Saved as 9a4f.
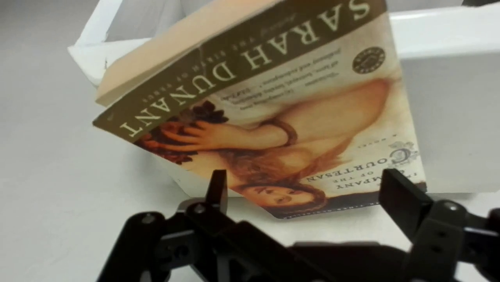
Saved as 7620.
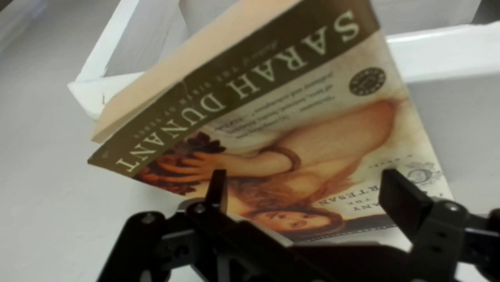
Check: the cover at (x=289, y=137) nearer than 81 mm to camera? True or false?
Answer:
false
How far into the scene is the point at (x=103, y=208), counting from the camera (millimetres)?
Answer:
341
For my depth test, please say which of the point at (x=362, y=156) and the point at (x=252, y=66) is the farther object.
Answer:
point at (x=362, y=156)
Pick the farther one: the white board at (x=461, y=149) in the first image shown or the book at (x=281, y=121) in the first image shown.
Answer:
white board
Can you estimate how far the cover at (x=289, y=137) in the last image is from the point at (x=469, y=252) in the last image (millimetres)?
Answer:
85
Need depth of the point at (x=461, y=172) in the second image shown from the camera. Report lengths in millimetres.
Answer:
196
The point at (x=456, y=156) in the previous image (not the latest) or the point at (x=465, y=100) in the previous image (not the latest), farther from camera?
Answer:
point at (x=456, y=156) in the previous image (not the latest)
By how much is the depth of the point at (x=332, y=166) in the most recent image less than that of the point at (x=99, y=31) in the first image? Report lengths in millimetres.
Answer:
24
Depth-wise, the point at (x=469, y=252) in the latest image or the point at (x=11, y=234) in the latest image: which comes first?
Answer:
point at (x=469, y=252) in the latest image
